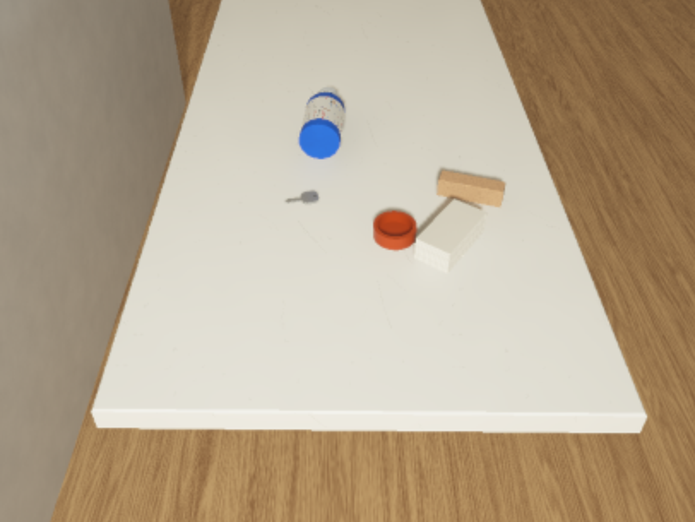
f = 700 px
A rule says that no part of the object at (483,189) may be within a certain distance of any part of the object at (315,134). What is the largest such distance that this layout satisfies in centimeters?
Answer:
14.1
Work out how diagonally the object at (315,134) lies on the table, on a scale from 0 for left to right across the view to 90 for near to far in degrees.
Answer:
86
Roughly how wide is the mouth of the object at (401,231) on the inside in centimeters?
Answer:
4.1
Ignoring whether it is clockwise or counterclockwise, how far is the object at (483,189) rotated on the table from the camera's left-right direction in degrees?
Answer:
19
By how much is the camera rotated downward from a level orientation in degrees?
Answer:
44
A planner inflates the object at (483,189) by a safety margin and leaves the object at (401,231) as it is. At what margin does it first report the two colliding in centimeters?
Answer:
6.9
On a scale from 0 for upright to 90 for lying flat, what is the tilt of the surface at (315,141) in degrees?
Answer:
0
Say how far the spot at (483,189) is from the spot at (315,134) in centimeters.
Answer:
22.9
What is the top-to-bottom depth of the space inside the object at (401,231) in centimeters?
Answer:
1.3
